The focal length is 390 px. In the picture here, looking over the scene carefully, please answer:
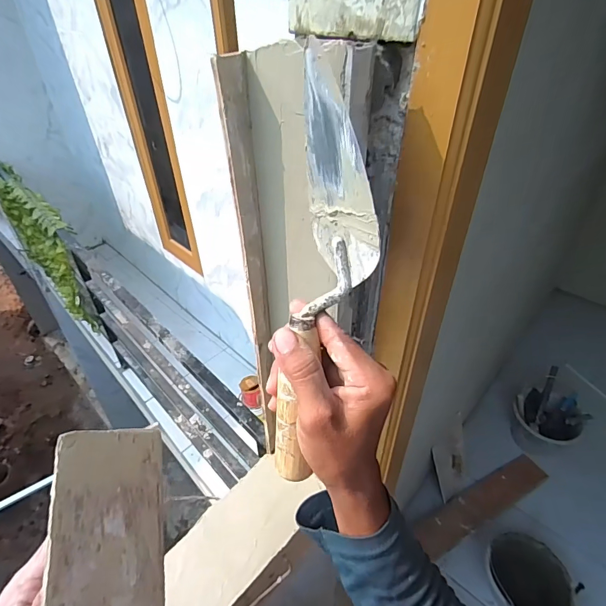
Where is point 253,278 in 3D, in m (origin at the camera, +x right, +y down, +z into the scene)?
(-0.053, -0.027, 0.420)

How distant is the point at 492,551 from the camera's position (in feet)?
4.090

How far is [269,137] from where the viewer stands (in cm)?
33.7

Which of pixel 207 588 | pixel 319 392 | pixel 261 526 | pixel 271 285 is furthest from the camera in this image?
pixel 261 526

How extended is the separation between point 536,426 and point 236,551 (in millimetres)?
1601

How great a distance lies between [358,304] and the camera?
44.1cm

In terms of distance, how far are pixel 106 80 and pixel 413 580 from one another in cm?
226.5

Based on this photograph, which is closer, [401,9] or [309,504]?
[401,9]

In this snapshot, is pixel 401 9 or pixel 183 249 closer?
pixel 401 9

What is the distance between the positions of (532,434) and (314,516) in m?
1.508

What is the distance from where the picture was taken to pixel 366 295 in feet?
1.399

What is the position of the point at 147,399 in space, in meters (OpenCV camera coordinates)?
(-0.806, 0.501, 2.013)

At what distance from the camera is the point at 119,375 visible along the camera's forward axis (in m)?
2.263

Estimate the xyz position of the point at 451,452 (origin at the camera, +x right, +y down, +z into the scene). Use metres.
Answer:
(0.555, 0.560, 1.459)

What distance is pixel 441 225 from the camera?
0.336m

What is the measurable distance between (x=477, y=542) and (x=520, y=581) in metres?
0.178

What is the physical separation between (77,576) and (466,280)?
1.186 metres

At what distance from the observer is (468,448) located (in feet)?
5.048

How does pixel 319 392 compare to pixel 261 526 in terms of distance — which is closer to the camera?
pixel 319 392

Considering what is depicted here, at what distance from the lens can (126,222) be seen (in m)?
2.618

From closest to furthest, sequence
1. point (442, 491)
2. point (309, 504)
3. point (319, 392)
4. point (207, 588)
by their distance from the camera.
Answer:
point (319, 392), point (309, 504), point (207, 588), point (442, 491)

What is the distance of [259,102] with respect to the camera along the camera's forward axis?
12.79 inches

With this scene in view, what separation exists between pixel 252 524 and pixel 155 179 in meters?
1.918
